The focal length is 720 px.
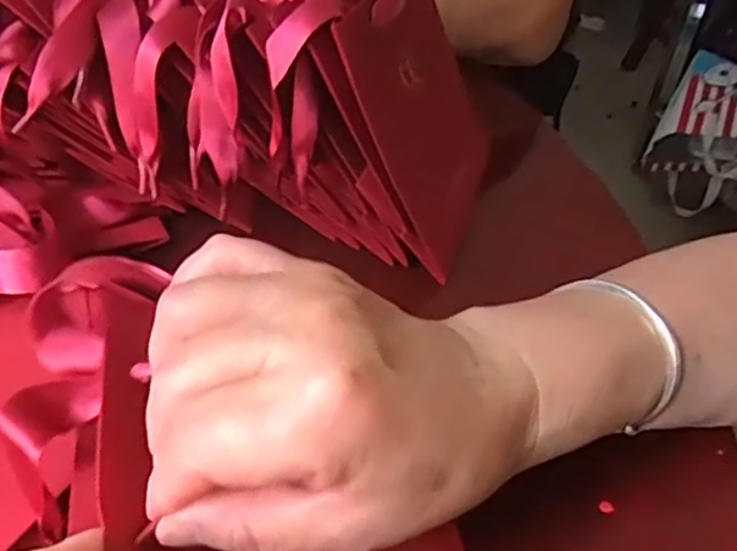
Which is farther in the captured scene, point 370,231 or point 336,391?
point 370,231

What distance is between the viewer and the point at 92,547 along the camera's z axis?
0.562ft

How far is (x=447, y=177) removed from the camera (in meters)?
0.424

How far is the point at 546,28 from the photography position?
0.600 meters

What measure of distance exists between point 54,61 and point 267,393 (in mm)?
261

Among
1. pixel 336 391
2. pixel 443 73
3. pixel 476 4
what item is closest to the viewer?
pixel 336 391

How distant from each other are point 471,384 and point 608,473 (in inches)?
4.75

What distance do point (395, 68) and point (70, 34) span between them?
162mm

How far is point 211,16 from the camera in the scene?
0.352m

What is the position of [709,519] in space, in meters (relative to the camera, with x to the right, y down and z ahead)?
(0.130, 0.095, 0.275)

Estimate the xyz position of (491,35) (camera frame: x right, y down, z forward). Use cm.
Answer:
(9.6, -18.9, 60.7)

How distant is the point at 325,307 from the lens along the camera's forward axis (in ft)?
0.602

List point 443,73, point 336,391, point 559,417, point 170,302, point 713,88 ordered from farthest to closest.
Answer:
point 713,88 → point 443,73 → point 559,417 → point 170,302 → point 336,391

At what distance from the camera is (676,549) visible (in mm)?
267

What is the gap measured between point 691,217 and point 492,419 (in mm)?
1996

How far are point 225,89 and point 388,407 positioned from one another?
8.67 inches

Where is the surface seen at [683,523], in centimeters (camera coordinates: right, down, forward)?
(12.0, 9.6, 27.4)

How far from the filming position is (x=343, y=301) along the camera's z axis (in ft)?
0.612

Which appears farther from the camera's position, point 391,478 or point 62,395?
point 62,395

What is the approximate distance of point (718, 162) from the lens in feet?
6.219

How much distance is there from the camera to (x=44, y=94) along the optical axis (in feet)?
1.156

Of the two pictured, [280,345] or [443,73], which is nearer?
[280,345]

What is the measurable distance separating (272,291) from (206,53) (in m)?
0.197
